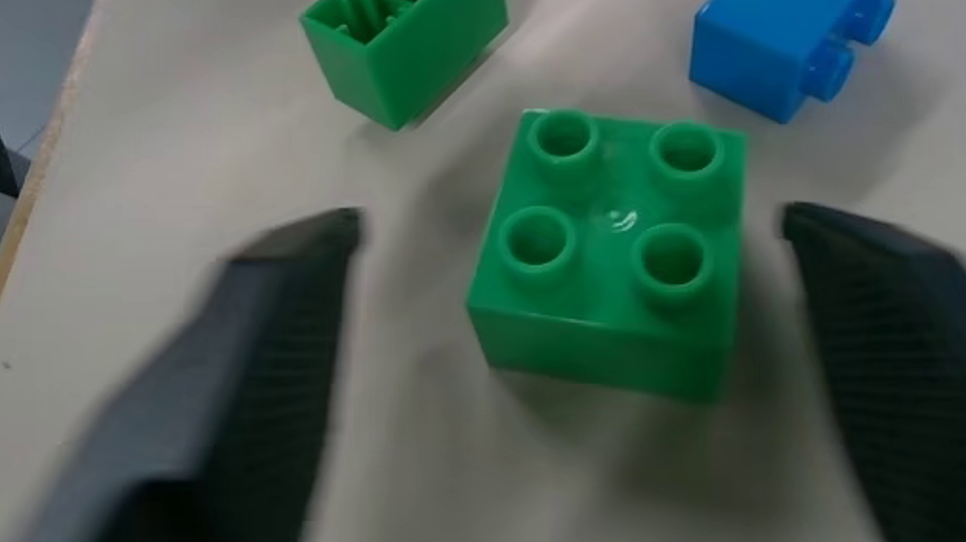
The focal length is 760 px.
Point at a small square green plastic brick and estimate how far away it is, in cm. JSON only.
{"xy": [608, 275], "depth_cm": 9.2}
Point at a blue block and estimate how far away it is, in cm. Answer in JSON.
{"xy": [772, 35], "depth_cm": 12.0}
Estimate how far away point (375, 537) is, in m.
0.093
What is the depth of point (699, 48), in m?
0.128
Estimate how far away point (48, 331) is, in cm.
11.7
